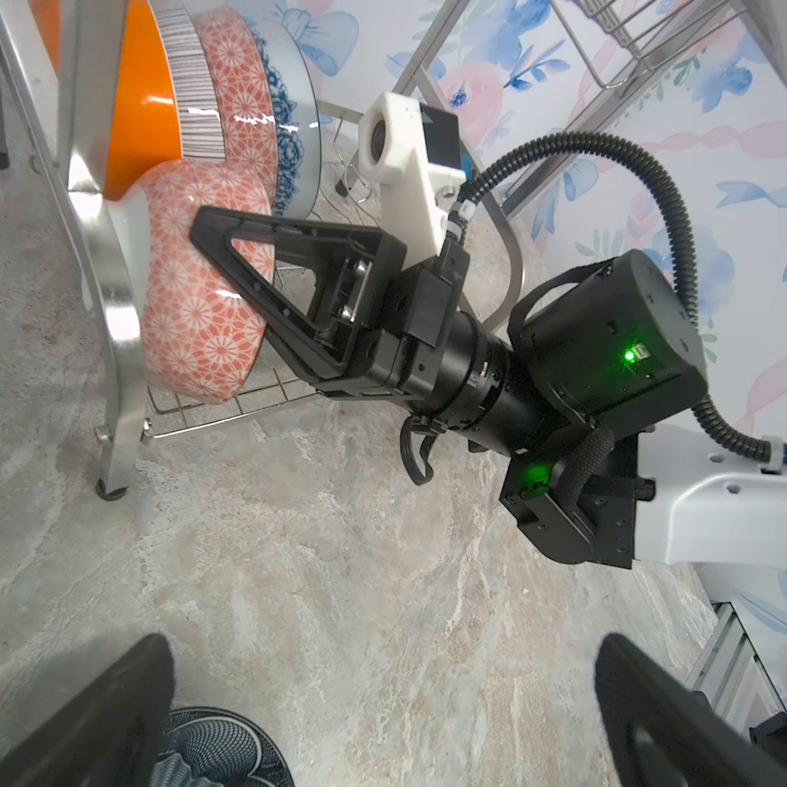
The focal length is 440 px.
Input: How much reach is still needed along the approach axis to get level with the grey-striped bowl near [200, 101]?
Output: 9 inches
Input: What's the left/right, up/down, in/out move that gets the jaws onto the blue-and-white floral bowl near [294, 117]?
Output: 2 inches to the left, 4 inches up, 10 inches forward
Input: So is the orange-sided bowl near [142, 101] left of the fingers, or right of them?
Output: left
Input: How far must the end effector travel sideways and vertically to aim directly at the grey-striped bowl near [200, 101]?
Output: 4 inches to the left, 5 inches up
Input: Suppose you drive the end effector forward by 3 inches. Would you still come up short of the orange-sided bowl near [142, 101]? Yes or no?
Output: yes
